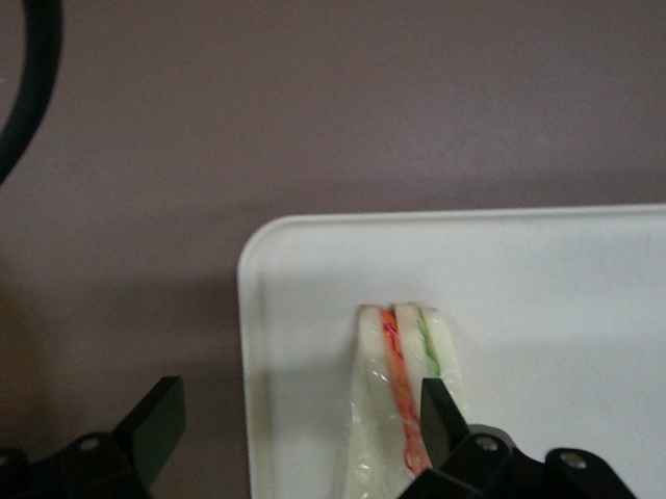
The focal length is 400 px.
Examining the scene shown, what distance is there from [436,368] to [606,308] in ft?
0.37

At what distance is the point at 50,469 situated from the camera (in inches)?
4.03

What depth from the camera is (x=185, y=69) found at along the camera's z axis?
9.04 inches

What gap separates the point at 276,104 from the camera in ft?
0.75

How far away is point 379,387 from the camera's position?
0.20 metres

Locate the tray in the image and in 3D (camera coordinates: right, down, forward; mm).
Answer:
(540, 270), at (118, 9, 232)

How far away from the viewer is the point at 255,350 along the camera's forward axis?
23.7cm

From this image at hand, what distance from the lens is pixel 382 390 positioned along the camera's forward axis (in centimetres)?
20.0

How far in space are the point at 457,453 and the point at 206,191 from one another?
19.2cm

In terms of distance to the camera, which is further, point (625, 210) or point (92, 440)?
point (625, 210)

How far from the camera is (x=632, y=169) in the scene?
0.23 m

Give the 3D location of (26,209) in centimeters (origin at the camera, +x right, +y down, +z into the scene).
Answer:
(-18.5, -2.7, 24.0)

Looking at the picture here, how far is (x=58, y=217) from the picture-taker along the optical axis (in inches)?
9.43

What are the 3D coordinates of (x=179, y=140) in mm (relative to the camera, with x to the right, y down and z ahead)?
(-91, -66, 233)

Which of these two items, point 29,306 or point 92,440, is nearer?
point 92,440

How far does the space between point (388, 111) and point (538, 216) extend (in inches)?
4.11

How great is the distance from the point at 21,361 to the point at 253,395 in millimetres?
147

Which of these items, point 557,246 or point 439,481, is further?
point 557,246
